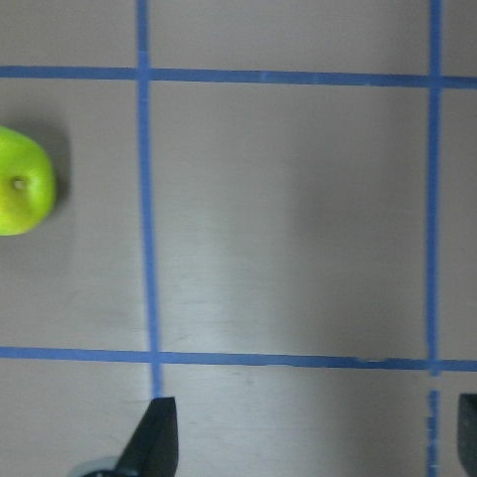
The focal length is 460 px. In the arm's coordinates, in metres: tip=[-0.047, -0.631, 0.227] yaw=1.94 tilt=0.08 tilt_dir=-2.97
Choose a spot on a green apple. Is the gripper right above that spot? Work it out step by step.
Green apple: pixel (5, 171)
Where the gripper would land: (291, 299)
Offset right in the image ≈ -0.201 m
Offset up in the image ≈ 0.106 m
Image right, in the arm's axes = (cos(yaw), sin(yaw)) = (cos(1.94), sin(1.94)) = (-0.361, 0.933)
Image up, in the arm's axes = (-sin(yaw), cos(yaw)) = (-0.933, -0.361)
Move = offset right × image right + offset up × image up = -0.201 × (-0.361, 0.933) + 0.106 × (-0.933, -0.361) = (-0.026, -0.226) m
Target = tip + move = (-0.047, -0.631) + (-0.026, -0.226) = (-0.073, -0.857) m
Distance to move = √((-0.026)² + (-0.226)²) = 0.227 m
Lined up (within 0.02 m)? 0.227 ≥ 0.02, so no
